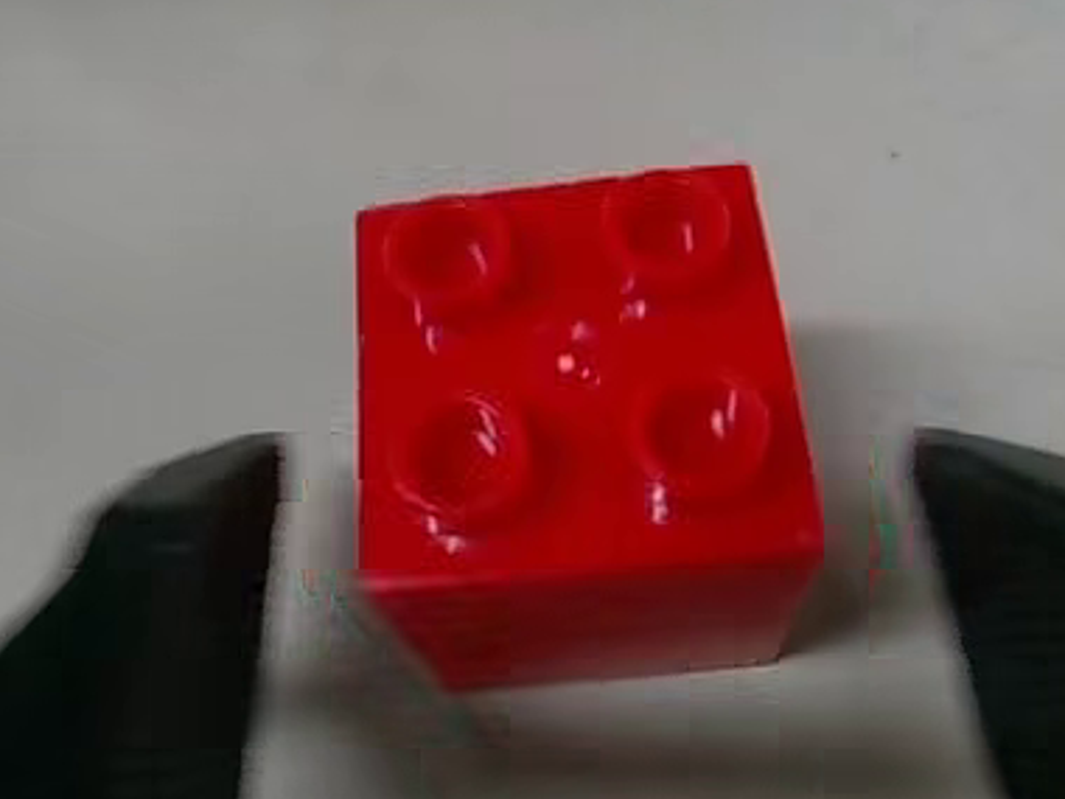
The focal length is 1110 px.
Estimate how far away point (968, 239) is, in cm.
11.9
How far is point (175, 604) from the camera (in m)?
0.07
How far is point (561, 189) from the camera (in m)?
0.09
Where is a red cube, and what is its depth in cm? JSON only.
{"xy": [587, 472], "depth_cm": 7.8}
